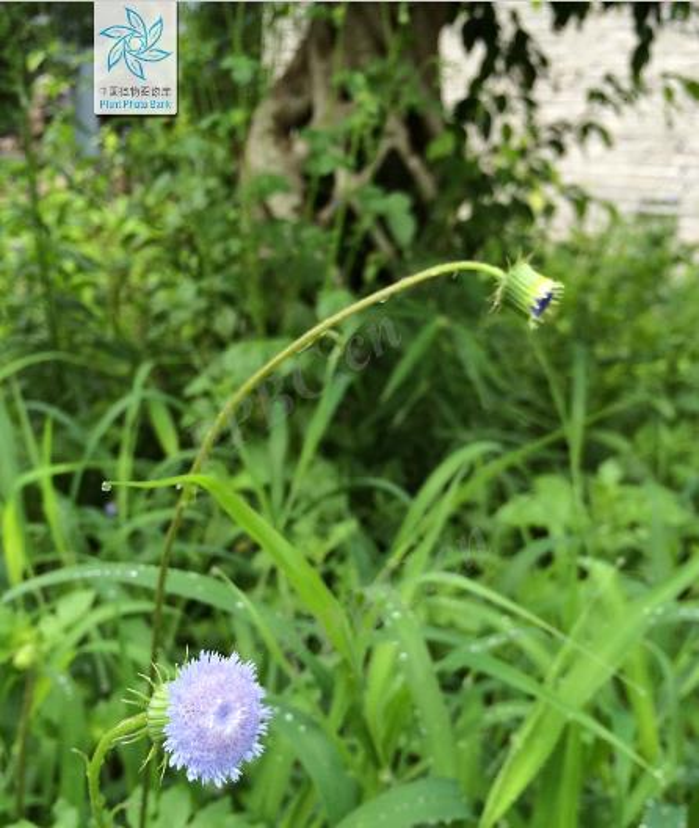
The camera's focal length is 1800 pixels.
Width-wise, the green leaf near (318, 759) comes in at 1 cm.
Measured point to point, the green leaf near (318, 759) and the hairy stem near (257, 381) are 15 cm apart.
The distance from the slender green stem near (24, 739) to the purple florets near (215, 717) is 18 cm.
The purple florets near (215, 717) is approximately 2 cm in width.
